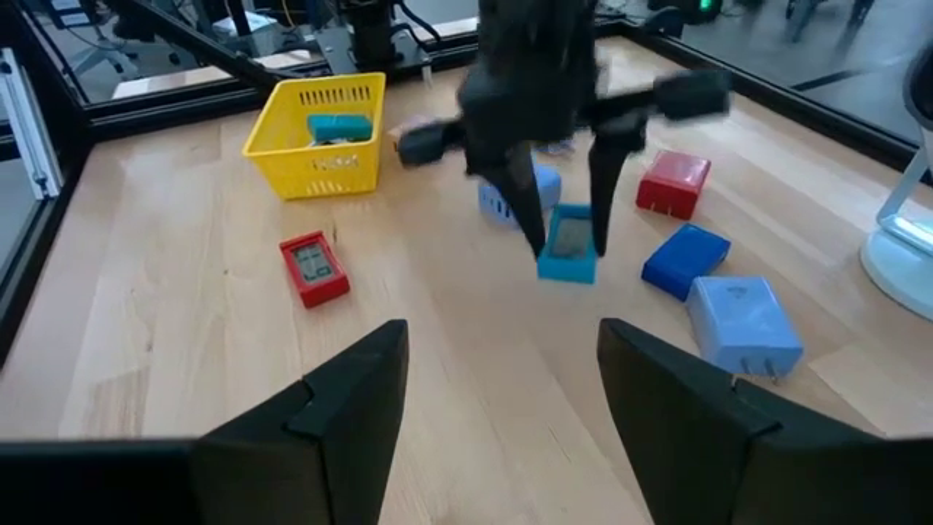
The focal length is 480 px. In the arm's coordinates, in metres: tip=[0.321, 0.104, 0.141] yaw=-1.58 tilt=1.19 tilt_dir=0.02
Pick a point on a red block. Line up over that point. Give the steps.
Red block: at (671, 181)
Where the gripper would land: below the image
Offset right in the image ≈ 0.144 m
Offset up in the image ≈ 0.252 m
Image right, in the arm's axes = (cos(yaw), sin(yaw)) = (cos(-1.58), sin(-1.58)) = (-0.009, -1.000)
Image up, in the arm's axes = (-sin(yaw), cos(yaw)) = (1.000, -0.009)
Move = offset right · image right + offset up · image up = 0.144 · (-0.009, -1.000) + 0.252 · (1.000, -0.009) = (0.251, -0.146) m
Target = tip + move = (0.321, 0.104) + (0.251, -0.146) = (0.572, -0.042) m
Distance to move = √(0.251² + (-0.146)²) = 0.290 m
Lined up before moving (within 0.02 m)? 0.290 ≥ 0.02, so no
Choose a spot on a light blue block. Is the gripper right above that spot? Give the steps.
Light blue block: at (744, 324)
Where the gripper would land: below the image
Offset right in the image ≈ 0.140 m
Offset up in the image ≈ 0.107 m
Image right, in the arm's axes = (cos(yaw), sin(yaw)) = (cos(-1.58), sin(-1.58)) = (-0.009, -1.000)
Image up, in the arm's axes = (-sin(yaw), cos(yaw)) = (1.000, -0.009)
Move = offset right · image right + offset up · image up = 0.140 · (-0.009, -1.000) + 0.107 · (1.000, -0.009) = (0.106, -0.141) m
Target = tip + move = (0.321, 0.104) + (0.106, -0.141) = (0.427, -0.037) m
Distance to move = √(0.106² + (-0.141)²) = 0.176 m
Lined up (within 0.02 m)? 0.176 ≥ 0.02, so no
